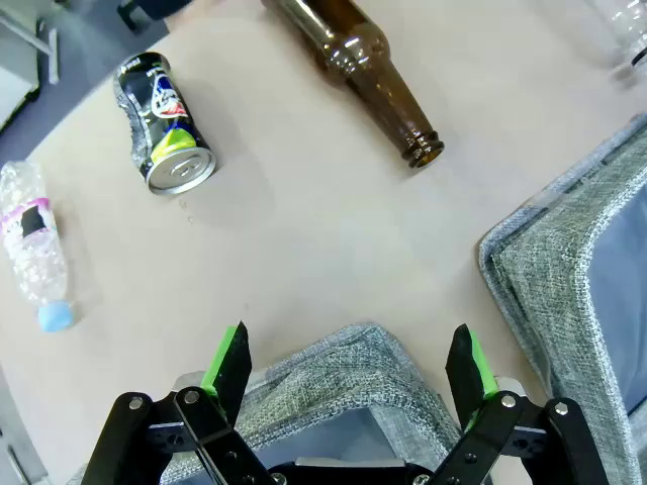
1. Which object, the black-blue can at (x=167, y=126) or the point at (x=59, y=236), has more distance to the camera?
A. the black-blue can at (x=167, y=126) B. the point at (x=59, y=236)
B
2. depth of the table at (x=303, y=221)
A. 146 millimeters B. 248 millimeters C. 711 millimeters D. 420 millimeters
B
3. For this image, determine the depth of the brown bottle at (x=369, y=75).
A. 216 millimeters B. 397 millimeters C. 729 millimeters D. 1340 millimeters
A
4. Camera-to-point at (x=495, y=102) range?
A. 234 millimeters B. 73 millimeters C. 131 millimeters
A
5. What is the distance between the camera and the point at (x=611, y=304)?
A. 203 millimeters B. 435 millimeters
A
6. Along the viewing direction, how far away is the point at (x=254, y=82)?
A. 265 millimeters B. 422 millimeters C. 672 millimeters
A
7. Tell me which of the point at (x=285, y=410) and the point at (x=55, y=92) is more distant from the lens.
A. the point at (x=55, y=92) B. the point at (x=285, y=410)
A
